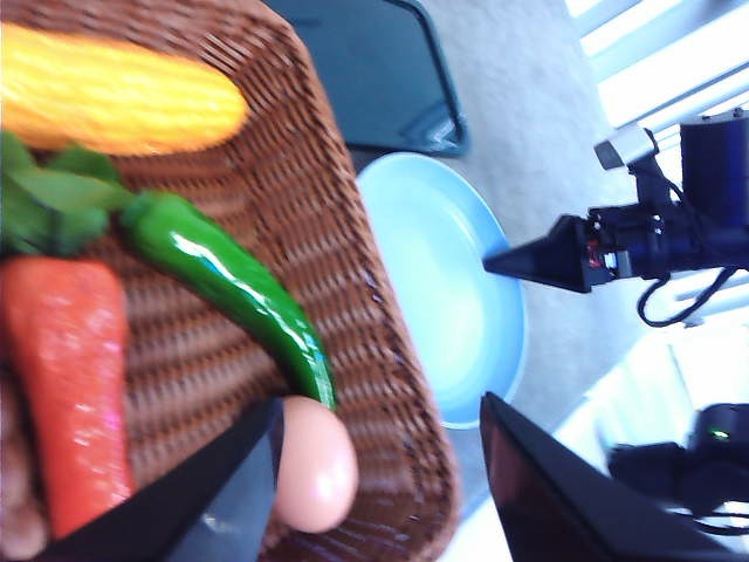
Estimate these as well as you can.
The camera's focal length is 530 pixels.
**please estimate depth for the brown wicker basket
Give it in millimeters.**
It's roughly 291 mm from the lens.

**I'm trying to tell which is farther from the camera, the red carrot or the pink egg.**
the pink egg

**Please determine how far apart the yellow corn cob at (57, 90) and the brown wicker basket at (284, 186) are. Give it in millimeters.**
approx 118 mm

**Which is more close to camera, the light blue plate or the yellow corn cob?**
That would be the yellow corn cob.

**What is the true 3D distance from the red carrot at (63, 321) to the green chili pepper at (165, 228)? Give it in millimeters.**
My estimate is 57 mm.

